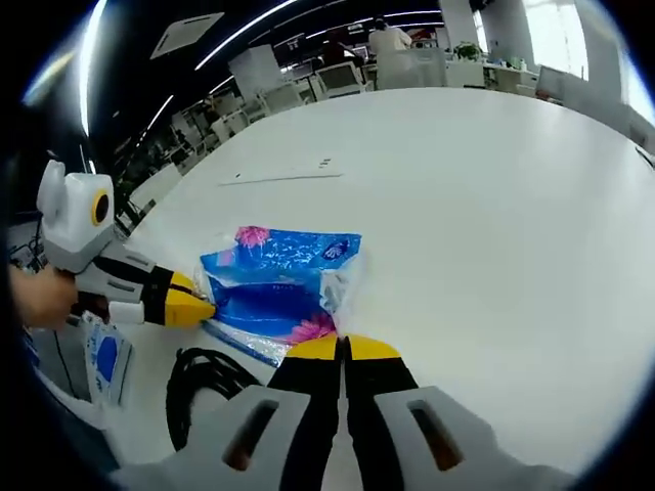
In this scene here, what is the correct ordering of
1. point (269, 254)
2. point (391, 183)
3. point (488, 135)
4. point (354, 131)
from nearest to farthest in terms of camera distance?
1. point (269, 254)
2. point (391, 183)
3. point (488, 135)
4. point (354, 131)

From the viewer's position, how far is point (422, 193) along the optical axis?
0.188 m

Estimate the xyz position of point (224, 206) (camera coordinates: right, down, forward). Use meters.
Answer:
(-0.175, -0.052, 0.301)

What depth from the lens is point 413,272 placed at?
13.7 centimetres

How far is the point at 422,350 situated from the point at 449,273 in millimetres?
54

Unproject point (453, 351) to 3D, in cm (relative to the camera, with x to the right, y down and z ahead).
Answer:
(6.4, 6.1, 9.4)

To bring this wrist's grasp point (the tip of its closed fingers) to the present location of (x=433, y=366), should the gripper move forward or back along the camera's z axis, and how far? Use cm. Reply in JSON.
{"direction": "back", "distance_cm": 3.5}

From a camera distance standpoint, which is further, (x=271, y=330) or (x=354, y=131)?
(x=354, y=131)

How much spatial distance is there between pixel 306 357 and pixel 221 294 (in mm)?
109

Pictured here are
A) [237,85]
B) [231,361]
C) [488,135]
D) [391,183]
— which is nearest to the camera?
[231,361]

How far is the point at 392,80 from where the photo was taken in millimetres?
1052

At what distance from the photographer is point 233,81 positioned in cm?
370.5

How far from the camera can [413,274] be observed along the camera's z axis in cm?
13.6

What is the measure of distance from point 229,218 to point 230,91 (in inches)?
219.27

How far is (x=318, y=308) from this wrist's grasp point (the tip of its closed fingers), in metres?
0.026

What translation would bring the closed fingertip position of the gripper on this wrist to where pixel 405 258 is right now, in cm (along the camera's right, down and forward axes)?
(3.7, -4.2, 2.0)

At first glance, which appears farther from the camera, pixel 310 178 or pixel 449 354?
pixel 310 178

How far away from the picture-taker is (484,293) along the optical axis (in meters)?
0.110

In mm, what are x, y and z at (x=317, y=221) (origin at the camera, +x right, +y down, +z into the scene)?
(-19, -17, 204)

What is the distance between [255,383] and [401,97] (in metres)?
0.645

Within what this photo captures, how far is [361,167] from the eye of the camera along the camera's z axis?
25.1 cm

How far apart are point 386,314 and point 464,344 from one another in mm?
51

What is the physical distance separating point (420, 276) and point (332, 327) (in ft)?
0.215

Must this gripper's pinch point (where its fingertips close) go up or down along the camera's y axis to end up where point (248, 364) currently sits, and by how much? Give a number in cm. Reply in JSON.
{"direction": "down", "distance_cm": 3.1}

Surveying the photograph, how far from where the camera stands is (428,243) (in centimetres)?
14.9

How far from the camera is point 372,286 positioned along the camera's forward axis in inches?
5.51

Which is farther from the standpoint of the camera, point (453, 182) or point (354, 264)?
point (453, 182)
